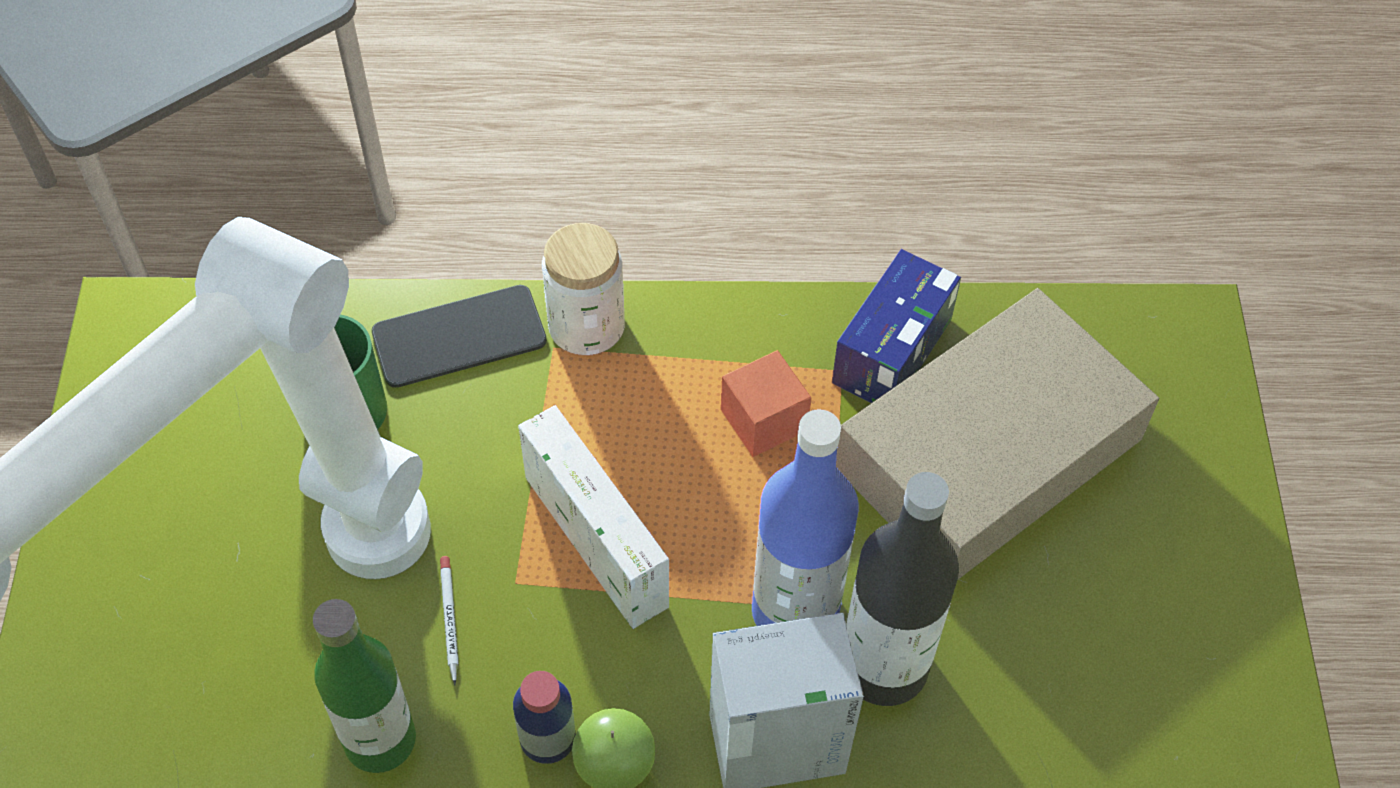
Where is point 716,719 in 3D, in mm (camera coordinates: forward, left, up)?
(1407, -13, -261)

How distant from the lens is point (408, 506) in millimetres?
1487

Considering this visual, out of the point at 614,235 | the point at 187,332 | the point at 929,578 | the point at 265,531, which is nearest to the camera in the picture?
the point at 187,332

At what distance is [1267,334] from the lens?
2.607 meters

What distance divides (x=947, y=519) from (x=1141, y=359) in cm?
30.8

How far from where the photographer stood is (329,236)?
268.3 cm

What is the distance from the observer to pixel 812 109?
2834 millimetres

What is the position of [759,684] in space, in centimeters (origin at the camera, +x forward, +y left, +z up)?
(130.7, -4.4, -21.6)

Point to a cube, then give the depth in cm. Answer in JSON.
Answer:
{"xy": [764, 402], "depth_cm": 156.4}

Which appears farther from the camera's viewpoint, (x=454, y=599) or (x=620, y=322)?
(x=620, y=322)

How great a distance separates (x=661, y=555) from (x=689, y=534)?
0.386ft

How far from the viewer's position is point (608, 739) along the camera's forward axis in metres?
1.389

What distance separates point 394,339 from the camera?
165.7cm

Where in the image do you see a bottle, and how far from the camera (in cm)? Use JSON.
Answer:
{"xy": [805, 530], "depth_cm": 133.4}

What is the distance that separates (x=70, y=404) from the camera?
117.1 cm

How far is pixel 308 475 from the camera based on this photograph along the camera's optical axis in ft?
4.737

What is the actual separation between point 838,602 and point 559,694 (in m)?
0.249

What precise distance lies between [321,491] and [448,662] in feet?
0.593

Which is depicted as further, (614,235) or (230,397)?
(614,235)
